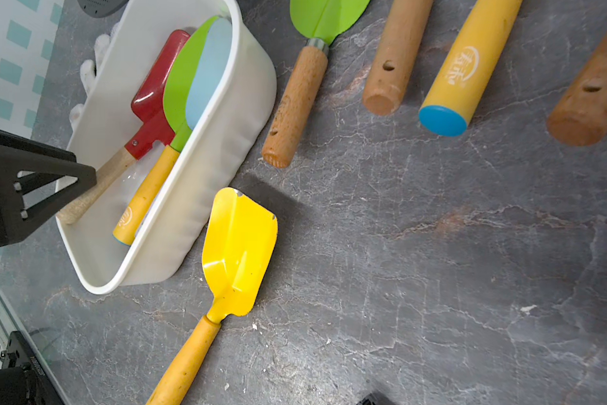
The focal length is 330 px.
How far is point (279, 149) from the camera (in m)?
0.220
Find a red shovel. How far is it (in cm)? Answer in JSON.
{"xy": [153, 131], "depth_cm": 33.1}
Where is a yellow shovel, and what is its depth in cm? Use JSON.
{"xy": [244, 224], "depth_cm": 25.4}
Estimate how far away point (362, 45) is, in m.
0.231
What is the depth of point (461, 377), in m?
0.178
